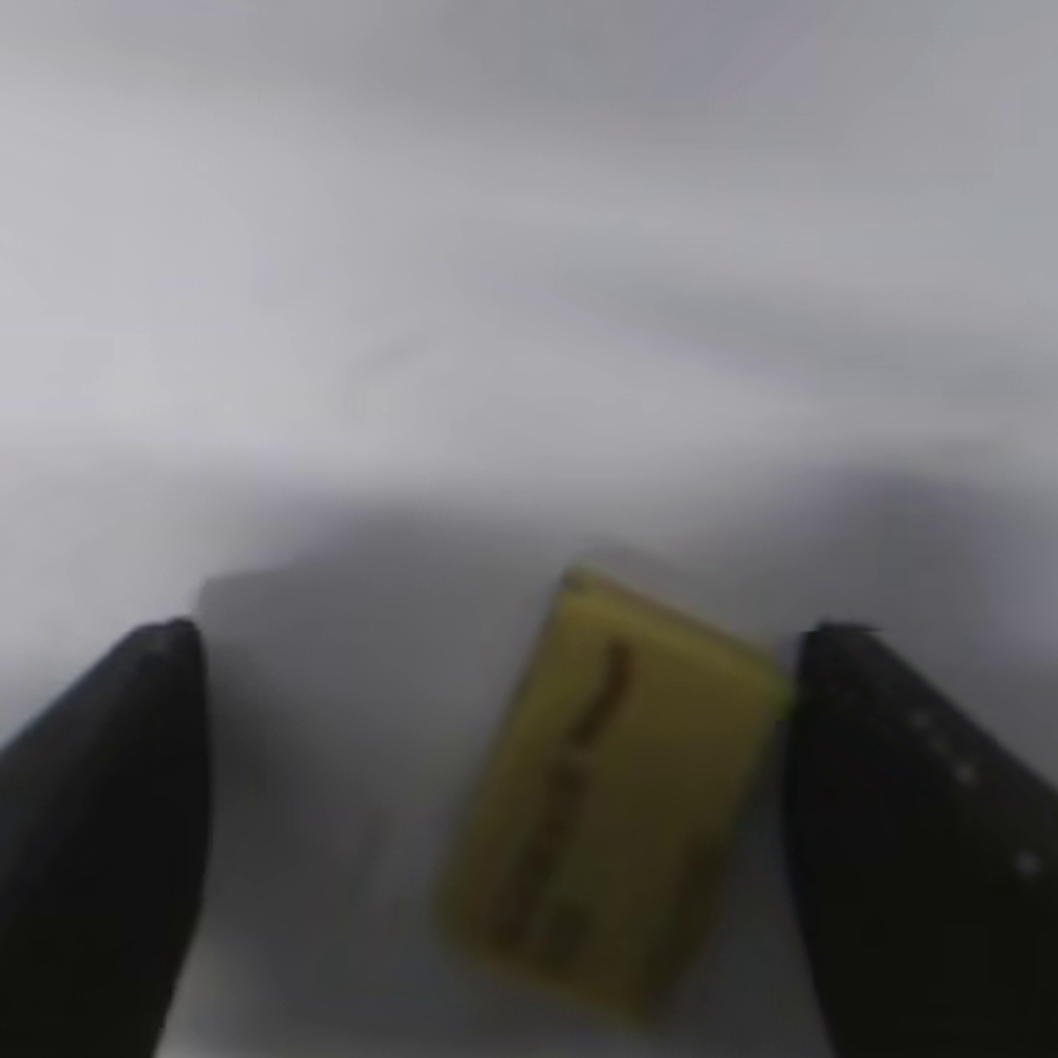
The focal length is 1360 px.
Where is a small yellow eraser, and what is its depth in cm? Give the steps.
Pixel: (619, 829)
Endpoints: (537, 985), (689, 619)
Span in pixels = √((689 - 537)² + (985 - 619)²) = 396 px
Physical span ≈ 3.3 cm
Depth = focal length × physical span / span in pixels = 1360 × 3.3 / 396 = 11.3 cm
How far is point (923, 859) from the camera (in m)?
0.089
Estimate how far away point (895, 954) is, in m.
0.094
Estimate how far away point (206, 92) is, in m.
0.123
